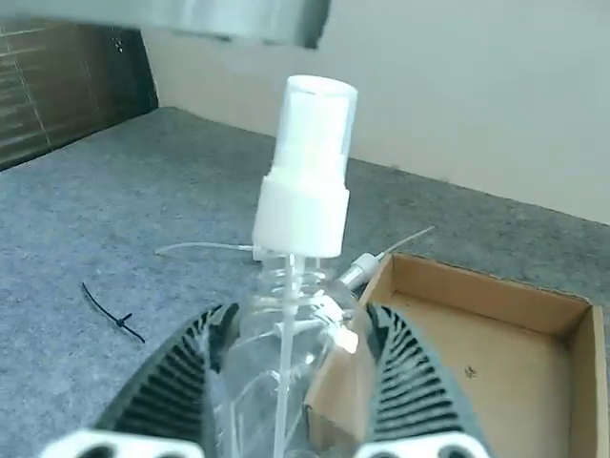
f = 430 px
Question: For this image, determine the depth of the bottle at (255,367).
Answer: ~10.5 cm.

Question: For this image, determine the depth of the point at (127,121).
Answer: ~71.6 cm.

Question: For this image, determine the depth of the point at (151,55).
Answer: ~71.6 cm.

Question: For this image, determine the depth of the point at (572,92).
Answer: ~39.4 cm.

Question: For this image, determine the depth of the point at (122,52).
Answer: ~68.8 cm.

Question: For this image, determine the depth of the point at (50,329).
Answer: ~35.7 cm.

